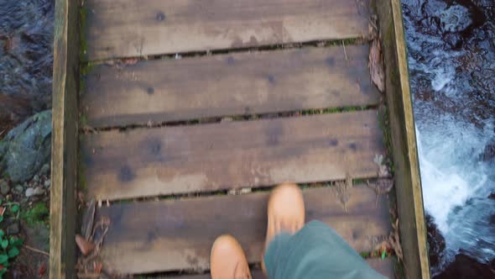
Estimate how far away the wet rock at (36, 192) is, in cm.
278.3
